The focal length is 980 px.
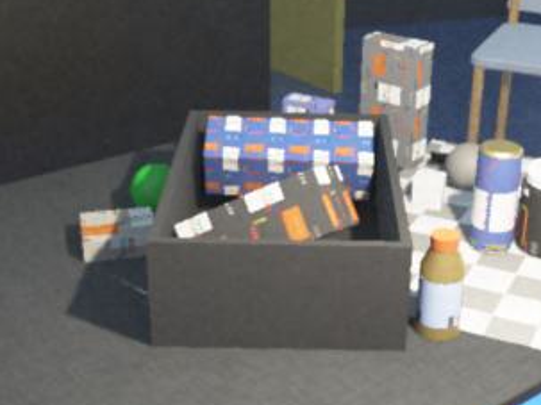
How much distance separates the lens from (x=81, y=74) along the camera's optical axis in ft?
5.046

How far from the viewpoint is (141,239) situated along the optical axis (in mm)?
1179

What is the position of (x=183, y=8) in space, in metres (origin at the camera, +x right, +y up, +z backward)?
(-0.140, 0.314, -1.607)

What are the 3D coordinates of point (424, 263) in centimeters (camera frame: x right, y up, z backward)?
(15.7, -6.2, -99.8)

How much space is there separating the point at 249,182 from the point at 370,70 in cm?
30.3

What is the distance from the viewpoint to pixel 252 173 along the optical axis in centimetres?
122.0

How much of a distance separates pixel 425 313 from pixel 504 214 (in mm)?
219

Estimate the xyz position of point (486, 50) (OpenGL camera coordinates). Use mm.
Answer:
(593, 417, -2682)

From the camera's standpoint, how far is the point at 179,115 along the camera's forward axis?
1675 millimetres

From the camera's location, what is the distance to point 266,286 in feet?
3.199

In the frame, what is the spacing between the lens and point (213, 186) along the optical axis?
4.071 feet

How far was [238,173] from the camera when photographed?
122.1 cm

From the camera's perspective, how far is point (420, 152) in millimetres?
1441

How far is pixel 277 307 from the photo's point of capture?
98.5 centimetres
